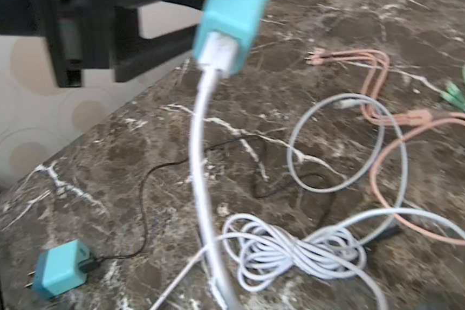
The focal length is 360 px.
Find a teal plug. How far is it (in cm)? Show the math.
Pixel: (234, 6)
Edge pixels: (203, 9), (259, 25)
Span in the image = √((259 − 203)² + (25 − 9)²) = 58 px
True span ≈ 2.6 cm
Distance from the camera = focal length × true span ÷ span in the image = 360 × 2.6 ÷ 58 = 16.1 cm
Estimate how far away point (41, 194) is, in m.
0.498
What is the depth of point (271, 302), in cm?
30.7
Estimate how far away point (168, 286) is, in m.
0.337
